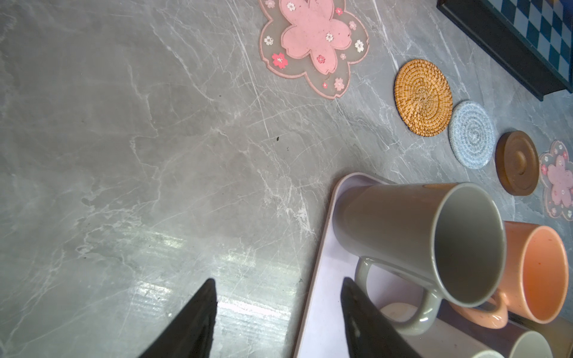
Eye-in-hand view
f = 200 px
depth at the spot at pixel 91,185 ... 17 cm
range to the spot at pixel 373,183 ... 25 cm
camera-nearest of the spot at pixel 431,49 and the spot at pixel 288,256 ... the spot at pixel 288,256
